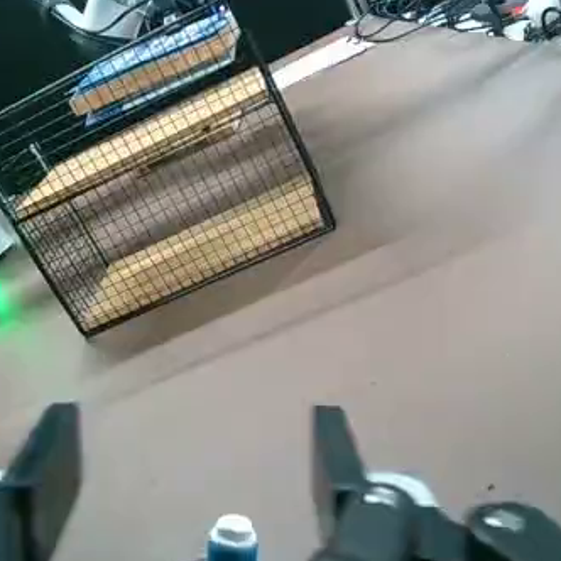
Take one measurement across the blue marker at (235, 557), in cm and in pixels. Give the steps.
Actual size ≈ 1.3 cm
Edge pixels: (206, 557), (257, 557)
Size in pixels = 257 − 206 = 51 px
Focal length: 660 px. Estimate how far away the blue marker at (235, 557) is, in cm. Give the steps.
Depth = focal length × actual size ÷ size in pixels = 660 × 1.3 ÷ 51 = 16.8 cm
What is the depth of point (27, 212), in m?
0.667
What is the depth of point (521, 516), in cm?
9.6
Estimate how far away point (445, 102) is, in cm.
84.6
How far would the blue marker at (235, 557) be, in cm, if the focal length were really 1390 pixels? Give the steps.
Depth = focal length × actual size ÷ size in pixels = 1390 × 1.3 ÷ 51 = 35.4 cm
